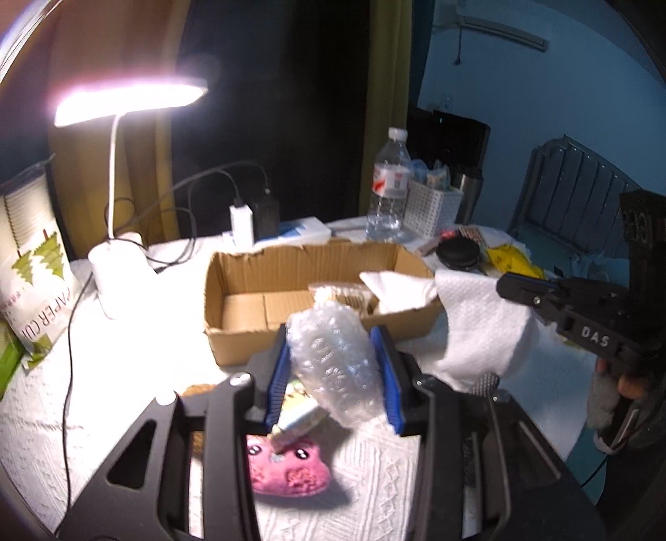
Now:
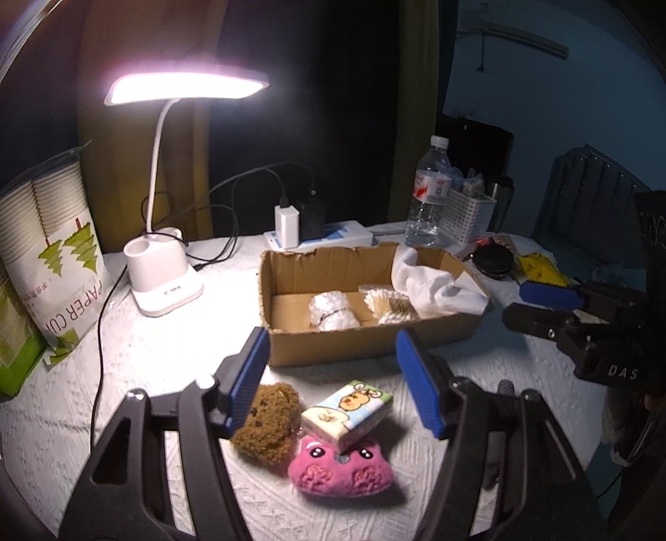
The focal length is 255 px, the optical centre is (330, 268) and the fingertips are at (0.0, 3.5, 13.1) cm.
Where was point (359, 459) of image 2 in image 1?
[293, 459]
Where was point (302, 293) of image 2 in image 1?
[254, 292]
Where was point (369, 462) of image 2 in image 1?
[304, 463]
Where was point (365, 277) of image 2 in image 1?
[316, 274]
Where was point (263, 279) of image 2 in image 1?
[210, 281]
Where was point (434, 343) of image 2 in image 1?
[395, 339]
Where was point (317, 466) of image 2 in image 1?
[253, 464]
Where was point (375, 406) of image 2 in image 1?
[310, 406]
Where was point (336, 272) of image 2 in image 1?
[286, 271]
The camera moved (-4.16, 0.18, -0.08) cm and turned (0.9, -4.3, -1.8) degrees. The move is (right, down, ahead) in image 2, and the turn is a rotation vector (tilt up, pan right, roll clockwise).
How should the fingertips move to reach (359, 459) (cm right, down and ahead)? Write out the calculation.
Same point in image 1: (293, 459)
Lens distortion: too large to triangulate
Depth ≈ 14.7 cm
Right of the camera ≈ 2.1 cm
Down from the camera ≈ 13.9 cm
From the fingertips = (right, down, depth) - fingertips = (2.1, 13.9, 14.7) - (0.0, 3.5, 13.1) = (2.1, 10.4, 1.6) cm
Is that point where the fingertips would close? no
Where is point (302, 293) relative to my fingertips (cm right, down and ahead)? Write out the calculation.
Same point in image 1: (254, 292)
Lens distortion: too large to triangulate
Depth ≈ 33.9 cm
Right of the camera = (x - centre x) × depth / focal length = (302 - 330) × 33.9 / 255 = -3.7 cm
Down from the camera = (y - centre y) × depth / focal length = (293 - 268) × 33.9 / 255 = 3.3 cm
From the fingertips = (right, down, depth) - fingertips = (-3.7, 3.3, 33.9) - (0.0, 3.5, 13.1) = (-3.7, -0.2, 20.8) cm
Is that point where the fingertips would close? no
